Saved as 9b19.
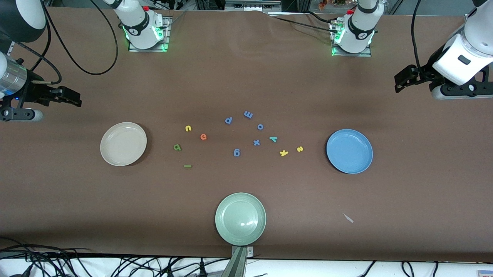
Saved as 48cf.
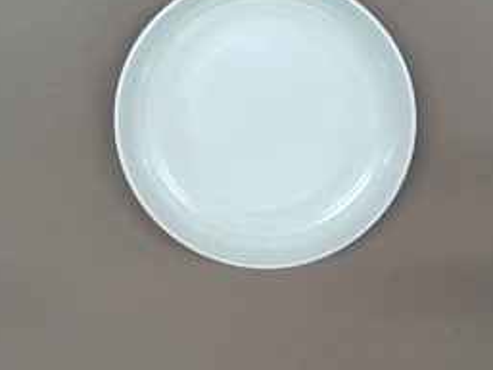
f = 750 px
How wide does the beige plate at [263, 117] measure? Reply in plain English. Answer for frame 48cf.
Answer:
I'd say 19.7 centimetres.
